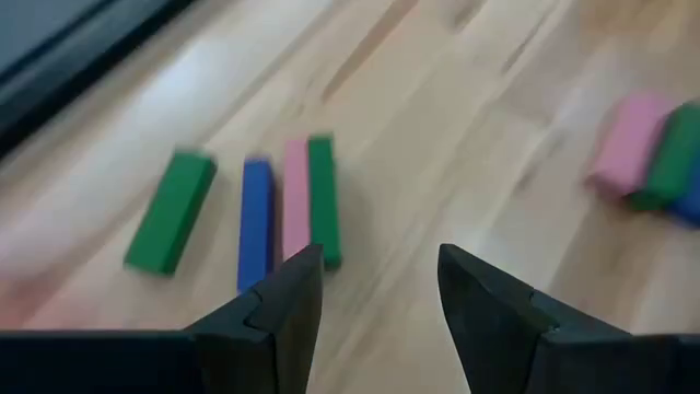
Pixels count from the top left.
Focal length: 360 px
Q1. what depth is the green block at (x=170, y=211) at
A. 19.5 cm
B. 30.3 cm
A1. A

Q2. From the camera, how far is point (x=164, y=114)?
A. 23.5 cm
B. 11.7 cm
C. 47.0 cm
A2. A

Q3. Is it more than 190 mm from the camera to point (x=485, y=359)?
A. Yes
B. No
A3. B

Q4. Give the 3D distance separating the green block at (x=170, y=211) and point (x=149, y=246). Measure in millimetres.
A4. 21 mm

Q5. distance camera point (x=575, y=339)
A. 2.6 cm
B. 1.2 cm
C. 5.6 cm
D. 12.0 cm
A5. C

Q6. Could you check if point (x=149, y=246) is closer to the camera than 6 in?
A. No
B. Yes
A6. A

